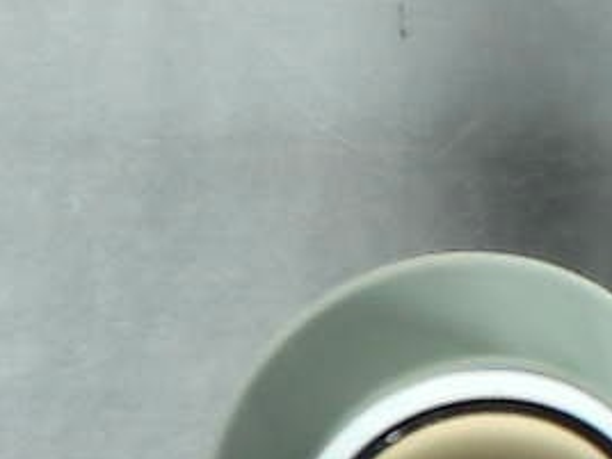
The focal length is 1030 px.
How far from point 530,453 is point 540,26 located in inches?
14.22

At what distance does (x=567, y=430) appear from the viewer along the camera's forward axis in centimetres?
11.0

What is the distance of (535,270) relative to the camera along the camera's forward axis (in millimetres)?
135

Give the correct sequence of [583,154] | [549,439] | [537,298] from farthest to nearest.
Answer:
[583,154]
[537,298]
[549,439]

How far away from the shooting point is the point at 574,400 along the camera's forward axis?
11.2 cm

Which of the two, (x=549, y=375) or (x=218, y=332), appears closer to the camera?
(x=549, y=375)

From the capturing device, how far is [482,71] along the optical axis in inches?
17.50

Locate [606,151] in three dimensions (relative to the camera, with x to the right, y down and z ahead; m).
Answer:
(0.126, -0.033, 0.428)

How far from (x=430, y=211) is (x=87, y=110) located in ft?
0.501

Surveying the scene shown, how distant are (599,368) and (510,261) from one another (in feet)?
0.061

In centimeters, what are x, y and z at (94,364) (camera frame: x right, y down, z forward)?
(-8.4, 5.5, 44.7)

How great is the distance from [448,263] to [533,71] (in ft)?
1.061

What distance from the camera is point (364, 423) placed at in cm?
11.5

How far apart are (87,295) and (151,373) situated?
4.3 centimetres

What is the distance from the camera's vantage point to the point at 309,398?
0.133 metres

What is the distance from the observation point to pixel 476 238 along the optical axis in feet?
1.411

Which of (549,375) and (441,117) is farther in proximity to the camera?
(441,117)

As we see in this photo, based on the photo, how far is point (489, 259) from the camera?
0.446 feet

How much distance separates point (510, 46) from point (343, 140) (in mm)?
83

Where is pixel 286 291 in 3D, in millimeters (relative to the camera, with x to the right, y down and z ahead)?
(-8, 26, 439)

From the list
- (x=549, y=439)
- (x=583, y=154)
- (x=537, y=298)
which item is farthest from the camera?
(x=583, y=154)

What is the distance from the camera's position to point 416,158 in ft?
1.448
